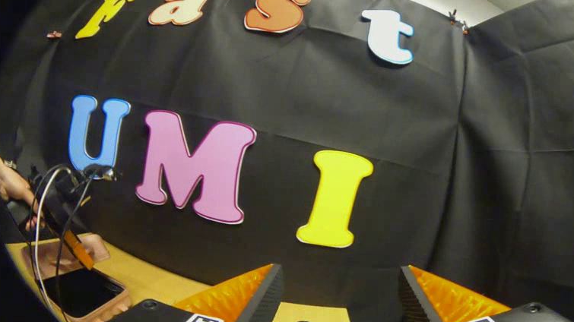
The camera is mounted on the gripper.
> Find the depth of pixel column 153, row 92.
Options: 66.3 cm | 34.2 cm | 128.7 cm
66.3 cm
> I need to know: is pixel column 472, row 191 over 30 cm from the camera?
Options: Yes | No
Yes
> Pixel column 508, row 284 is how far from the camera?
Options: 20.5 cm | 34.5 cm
34.5 cm
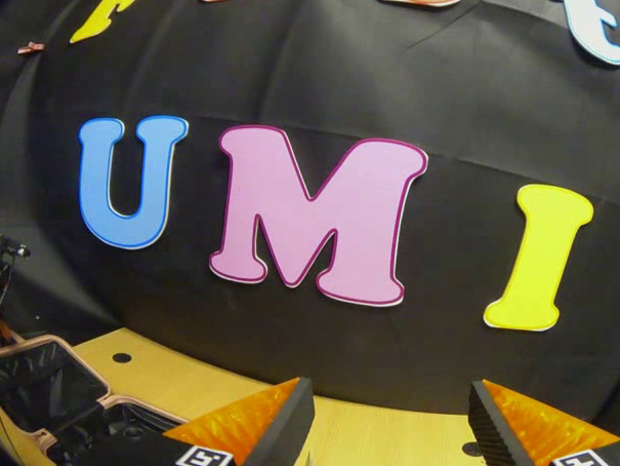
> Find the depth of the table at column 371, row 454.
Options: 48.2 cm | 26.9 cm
48.2 cm
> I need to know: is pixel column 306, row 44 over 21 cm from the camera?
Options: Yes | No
Yes
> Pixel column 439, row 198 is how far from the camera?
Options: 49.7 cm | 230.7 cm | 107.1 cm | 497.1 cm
49.7 cm
